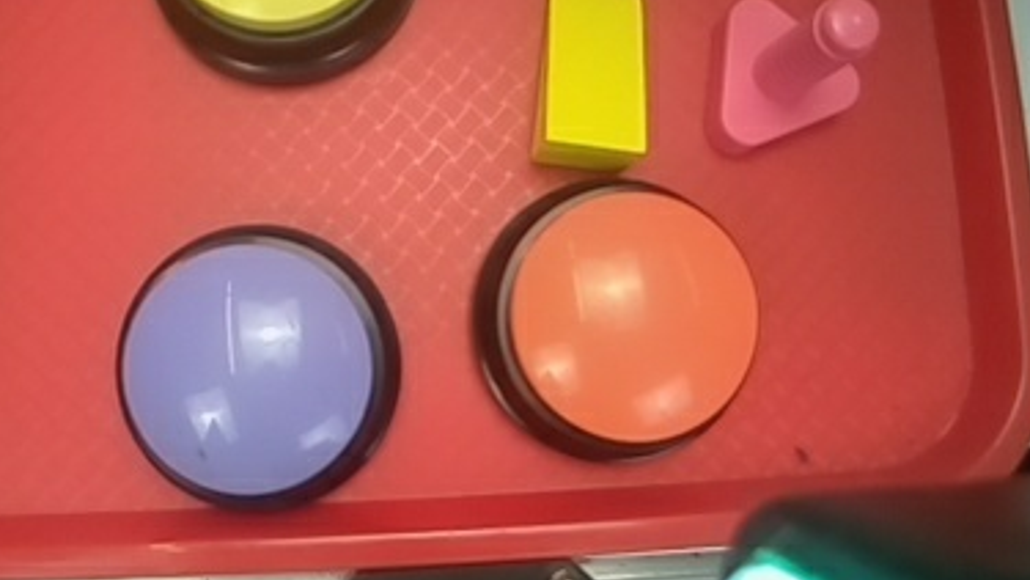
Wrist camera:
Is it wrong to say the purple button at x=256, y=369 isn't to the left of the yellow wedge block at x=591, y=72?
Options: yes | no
yes
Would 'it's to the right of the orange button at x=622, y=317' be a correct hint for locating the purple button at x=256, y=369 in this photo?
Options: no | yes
no
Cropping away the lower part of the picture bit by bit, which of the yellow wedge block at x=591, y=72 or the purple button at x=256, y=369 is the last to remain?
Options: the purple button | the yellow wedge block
the yellow wedge block
